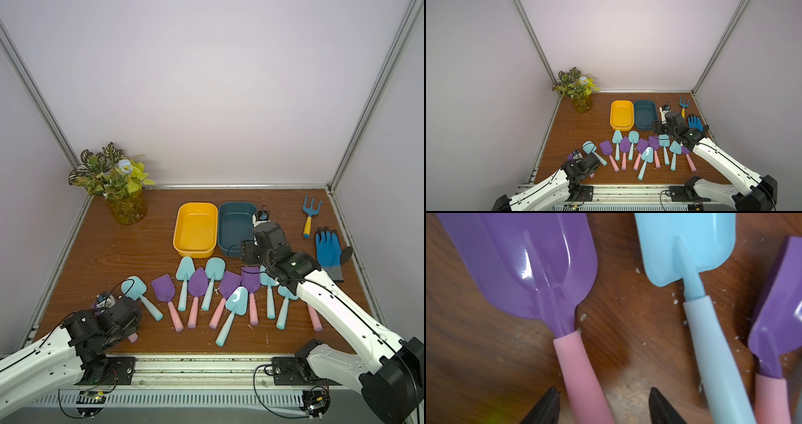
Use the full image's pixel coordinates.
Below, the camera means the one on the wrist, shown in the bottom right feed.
gripper approach distance the outermost purple shovel near (517, 237): 0.035 m
the light-blue shovel near (683, 219) relative to gripper: 0.060 m to the right, 0.088 m up, 0.059 m forward
sideways move to the outermost purple shovel near (517, 237): 0.051 m to the left
vertical aim offset for the outermost purple shovel near (517, 237), gripper frame: 0.079 m up
